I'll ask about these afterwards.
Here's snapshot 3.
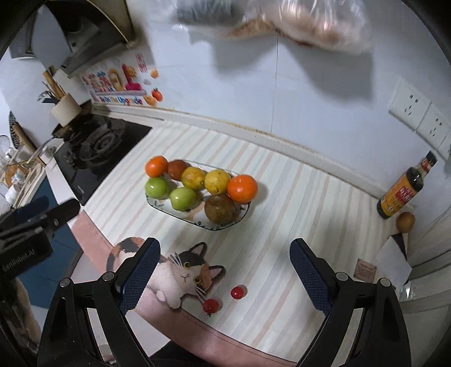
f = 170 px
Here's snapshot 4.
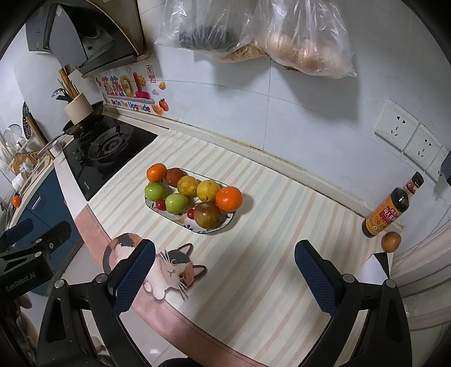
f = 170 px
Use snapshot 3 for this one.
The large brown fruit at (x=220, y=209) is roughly 0.068 metres across.
